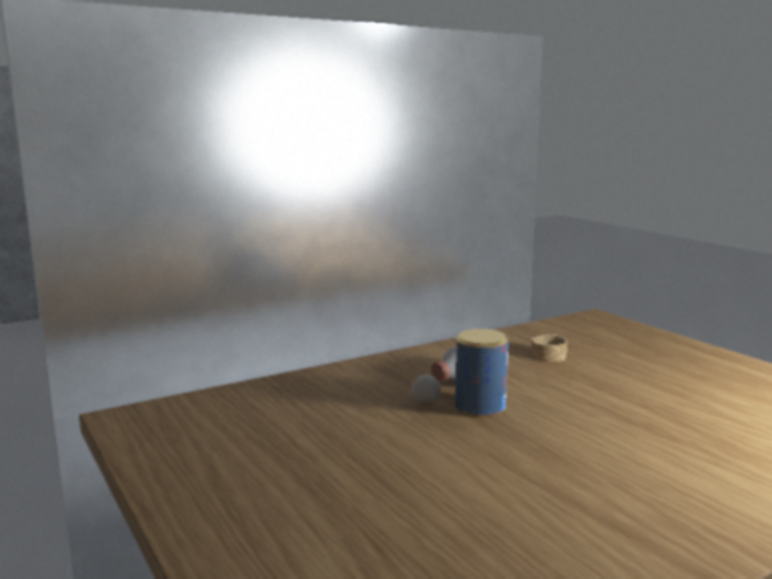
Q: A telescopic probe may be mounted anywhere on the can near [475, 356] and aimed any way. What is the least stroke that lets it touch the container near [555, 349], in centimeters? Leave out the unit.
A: 19.5
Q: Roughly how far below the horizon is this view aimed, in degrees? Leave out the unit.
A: 14
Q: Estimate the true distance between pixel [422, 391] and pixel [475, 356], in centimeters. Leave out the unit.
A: 10.2
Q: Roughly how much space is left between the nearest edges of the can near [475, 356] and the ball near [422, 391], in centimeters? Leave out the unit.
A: 2.2
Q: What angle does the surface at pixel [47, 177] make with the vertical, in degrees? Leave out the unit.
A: 0
